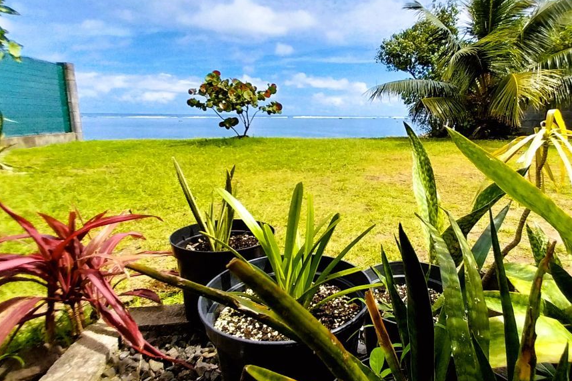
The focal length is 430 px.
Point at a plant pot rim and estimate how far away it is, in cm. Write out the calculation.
Location: (270, 342)
Endpoints: (199, 315), (365, 312)
Size in the image = √((365 − 199)² + (315 − 312)²) = 166 px
Physical size ≈ 29.2 cm
Distance = focal length × physical size / size in the image = 430 × 29.2 / 166 = 75.6 cm
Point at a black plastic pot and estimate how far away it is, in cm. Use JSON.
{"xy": [279, 358], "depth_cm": 70.6}
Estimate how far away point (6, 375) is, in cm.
85.5
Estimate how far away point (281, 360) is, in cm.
70.8
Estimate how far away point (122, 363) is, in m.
0.941
